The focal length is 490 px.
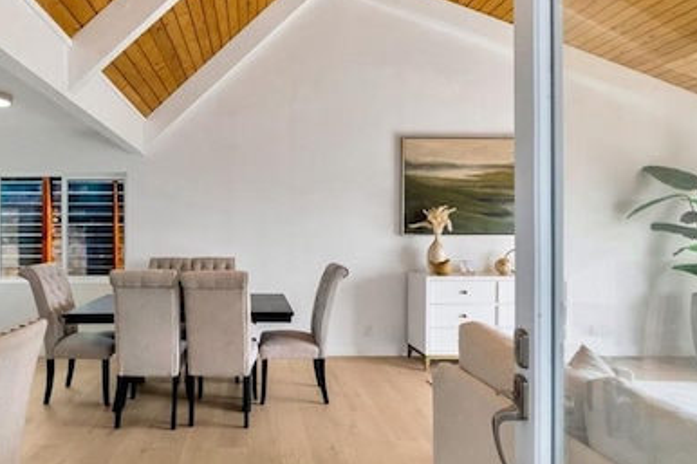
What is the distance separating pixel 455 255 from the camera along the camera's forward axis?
5181 mm

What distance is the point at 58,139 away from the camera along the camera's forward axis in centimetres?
456

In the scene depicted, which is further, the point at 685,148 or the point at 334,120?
the point at 334,120

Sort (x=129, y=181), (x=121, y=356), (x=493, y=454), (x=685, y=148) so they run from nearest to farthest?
(x=685, y=148) < (x=493, y=454) < (x=121, y=356) < (x=129, y=181)

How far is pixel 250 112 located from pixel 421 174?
182 cm

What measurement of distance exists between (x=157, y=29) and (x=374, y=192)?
2.58 metres

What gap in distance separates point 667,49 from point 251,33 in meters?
4.18

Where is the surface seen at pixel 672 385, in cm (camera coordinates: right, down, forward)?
(46, 23, 82)

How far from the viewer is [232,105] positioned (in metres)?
4.84

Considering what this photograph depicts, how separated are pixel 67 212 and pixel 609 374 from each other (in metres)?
5.11

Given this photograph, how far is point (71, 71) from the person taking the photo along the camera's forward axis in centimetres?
261

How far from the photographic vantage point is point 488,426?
68.8 inches

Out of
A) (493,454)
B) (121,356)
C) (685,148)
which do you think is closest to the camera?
(685,148)

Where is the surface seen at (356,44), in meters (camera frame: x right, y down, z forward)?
(0.03, -1.88, 5.09)

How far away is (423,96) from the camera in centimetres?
520

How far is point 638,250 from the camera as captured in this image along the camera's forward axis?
90 cm

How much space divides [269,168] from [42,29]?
2745 millimetres

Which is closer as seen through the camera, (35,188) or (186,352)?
(186,352)

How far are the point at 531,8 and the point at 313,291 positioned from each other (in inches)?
161

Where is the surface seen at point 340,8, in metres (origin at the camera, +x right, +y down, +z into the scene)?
(-0.13, -2.23, 5.04)

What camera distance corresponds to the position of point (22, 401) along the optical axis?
132 cm

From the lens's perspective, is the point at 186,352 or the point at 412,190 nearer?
the point at 186,352

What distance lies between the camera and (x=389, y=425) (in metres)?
3.26
